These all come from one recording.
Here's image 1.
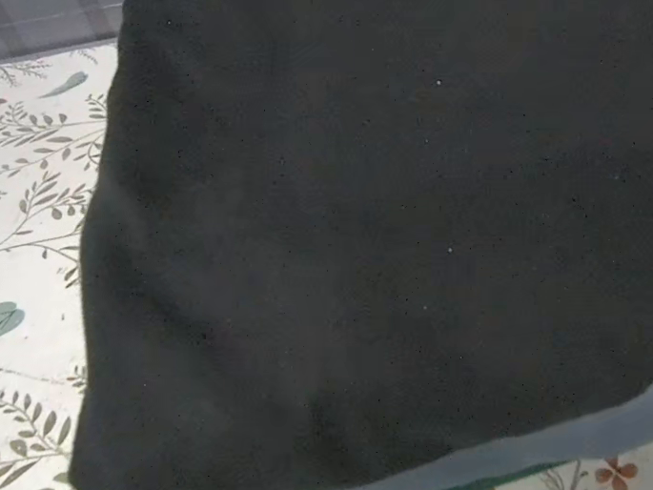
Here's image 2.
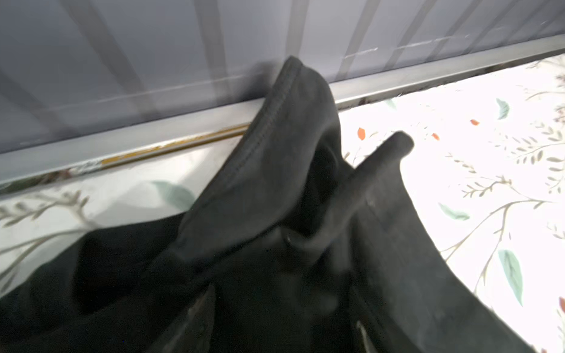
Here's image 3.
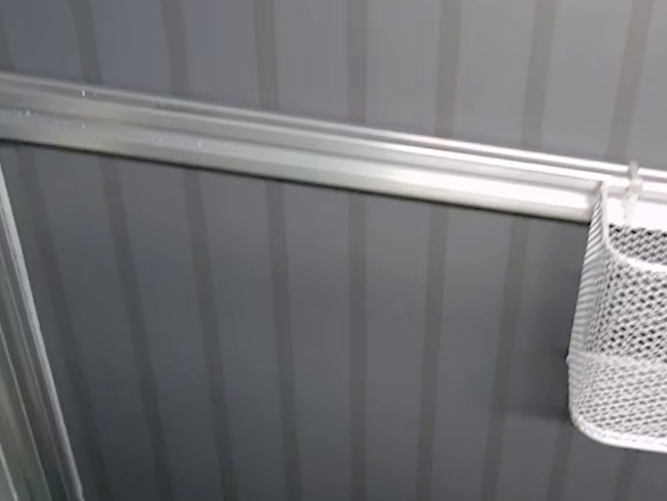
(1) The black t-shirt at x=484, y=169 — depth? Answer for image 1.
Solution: 178 mm
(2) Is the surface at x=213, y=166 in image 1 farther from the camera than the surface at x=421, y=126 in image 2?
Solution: yes
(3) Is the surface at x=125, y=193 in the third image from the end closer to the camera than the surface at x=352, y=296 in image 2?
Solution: no
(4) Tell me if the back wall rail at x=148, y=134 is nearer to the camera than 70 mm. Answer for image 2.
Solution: no
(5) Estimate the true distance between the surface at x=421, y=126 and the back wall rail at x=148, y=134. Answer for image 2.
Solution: 208 mm
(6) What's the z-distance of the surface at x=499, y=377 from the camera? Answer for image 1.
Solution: 155 mm
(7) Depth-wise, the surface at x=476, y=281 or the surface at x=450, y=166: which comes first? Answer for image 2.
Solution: the surface at x=476, y=281
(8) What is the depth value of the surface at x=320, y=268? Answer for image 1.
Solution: 172 mm
